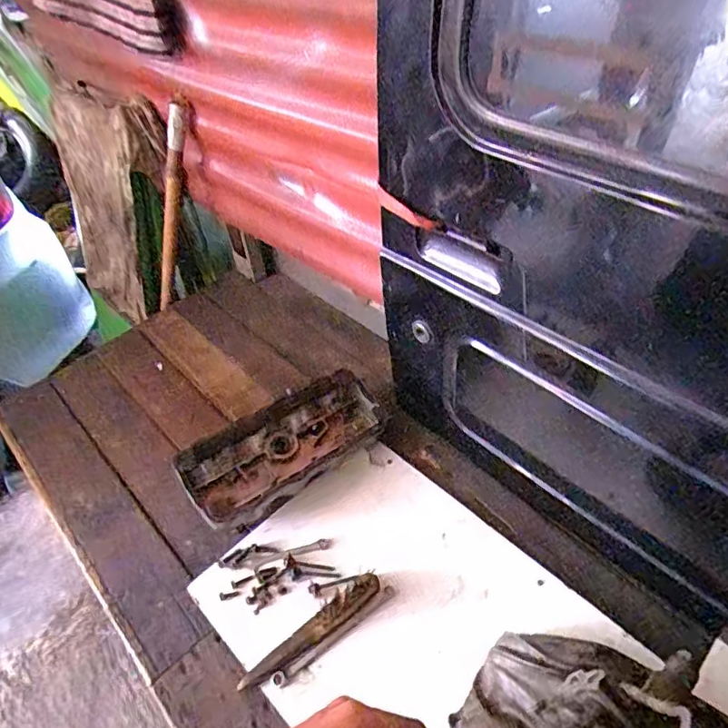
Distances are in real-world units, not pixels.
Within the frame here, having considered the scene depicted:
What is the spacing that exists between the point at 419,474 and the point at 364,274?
0.352 m

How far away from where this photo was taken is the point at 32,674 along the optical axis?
129.1 cm

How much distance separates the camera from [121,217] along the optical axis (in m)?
1.228

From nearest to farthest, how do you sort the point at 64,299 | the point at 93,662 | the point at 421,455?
the point at 421,455 < the point at 93,662 < the point at 64,299

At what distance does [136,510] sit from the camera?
85.7 centimetres

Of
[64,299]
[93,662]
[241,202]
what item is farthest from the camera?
[64,299]

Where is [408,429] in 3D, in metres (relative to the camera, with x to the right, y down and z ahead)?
(0.070, 0.104, 0.871)

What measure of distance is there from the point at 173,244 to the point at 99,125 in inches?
11.94

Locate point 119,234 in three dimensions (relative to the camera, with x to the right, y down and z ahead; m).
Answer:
(-0.558, -0.295, 1.257)

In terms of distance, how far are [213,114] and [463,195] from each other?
1.881 feet

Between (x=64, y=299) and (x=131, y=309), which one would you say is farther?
(x=64, y=299)

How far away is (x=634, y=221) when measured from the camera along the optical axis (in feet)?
1.667

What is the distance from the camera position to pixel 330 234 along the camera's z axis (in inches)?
37.62

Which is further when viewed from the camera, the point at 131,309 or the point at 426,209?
the point at 131,309

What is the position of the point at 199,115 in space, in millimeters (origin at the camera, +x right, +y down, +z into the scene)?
(-289, -436, 968)

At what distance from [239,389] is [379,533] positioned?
1.369ft

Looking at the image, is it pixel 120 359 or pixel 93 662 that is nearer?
pixel 120 359

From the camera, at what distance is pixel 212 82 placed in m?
0.891

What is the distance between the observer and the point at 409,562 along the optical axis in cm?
75.9

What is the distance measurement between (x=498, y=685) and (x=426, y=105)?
62.1 centimetres

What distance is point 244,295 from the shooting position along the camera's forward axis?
3.983 feet

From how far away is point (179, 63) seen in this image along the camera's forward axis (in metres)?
0.901

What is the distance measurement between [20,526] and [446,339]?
1.516m
